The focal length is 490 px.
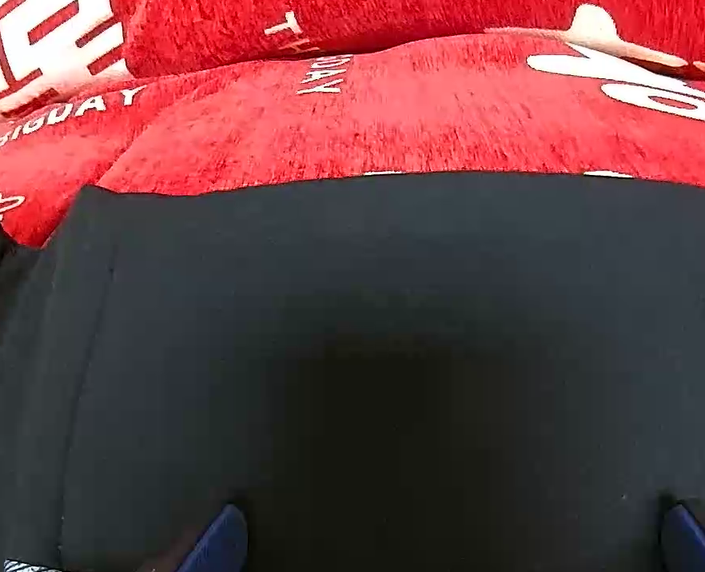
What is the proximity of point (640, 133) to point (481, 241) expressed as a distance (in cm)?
20.3

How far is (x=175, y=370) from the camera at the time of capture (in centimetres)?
13.5

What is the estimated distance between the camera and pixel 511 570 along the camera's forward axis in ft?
0.29

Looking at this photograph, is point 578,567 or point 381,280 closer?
point 578,567

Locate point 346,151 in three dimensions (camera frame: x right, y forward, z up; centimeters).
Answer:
(-0.5, 26.5, 7.4)

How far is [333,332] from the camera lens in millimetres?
131

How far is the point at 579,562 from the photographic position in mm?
85

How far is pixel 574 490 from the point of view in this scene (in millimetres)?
94

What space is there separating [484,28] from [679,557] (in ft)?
1.37

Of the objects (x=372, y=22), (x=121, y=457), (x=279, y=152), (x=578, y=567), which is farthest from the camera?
(x=372, y=22)

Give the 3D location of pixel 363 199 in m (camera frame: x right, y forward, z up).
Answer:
(0.003, 0.159, 0.028)

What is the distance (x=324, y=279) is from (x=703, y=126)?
0.30 m

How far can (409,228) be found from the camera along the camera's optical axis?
0.15 meters

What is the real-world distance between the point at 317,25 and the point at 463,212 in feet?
1.12

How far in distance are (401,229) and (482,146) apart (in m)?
0.13

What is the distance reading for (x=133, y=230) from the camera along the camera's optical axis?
0.590 ft

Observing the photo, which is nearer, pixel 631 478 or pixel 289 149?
pixel 631 478

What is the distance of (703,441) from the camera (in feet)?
0.30

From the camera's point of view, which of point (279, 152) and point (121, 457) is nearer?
point (121, 457)

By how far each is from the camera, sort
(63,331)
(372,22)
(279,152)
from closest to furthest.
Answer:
(63,331)
(279,152)
(372,22)

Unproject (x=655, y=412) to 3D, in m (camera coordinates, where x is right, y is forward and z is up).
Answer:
(0.073, 0.100, -0.029)

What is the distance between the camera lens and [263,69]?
0.42 m

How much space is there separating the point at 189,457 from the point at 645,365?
0.395ft
